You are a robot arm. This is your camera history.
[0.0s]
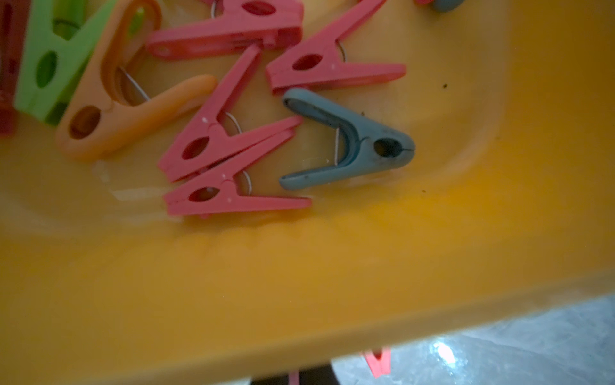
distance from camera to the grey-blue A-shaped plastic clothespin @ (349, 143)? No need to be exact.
9 centimetres.
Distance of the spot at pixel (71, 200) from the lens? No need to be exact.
8 centimetres.
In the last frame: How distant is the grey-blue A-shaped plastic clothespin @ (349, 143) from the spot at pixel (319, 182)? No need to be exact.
2 centimetres.
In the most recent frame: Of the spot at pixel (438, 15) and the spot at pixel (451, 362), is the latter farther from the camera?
Yes.
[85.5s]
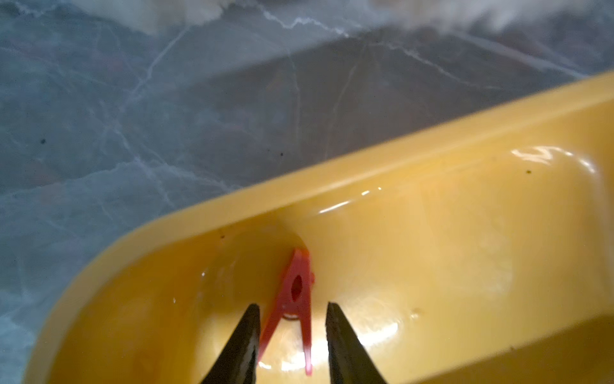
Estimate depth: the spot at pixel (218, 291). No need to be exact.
11 centimetres.
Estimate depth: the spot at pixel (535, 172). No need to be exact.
11 centimetres.
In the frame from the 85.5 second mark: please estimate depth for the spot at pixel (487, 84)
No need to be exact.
11 centimetres.
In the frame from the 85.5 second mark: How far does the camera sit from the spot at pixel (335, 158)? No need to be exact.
11 centimetres.
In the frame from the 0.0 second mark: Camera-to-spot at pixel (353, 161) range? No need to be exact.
8 centimetres.
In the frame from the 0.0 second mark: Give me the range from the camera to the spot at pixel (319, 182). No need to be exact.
9 centimetres.
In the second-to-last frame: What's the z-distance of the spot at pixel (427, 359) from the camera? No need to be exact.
12 centimetres.
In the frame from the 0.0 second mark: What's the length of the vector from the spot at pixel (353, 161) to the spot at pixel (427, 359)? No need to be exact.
11 centimetres.
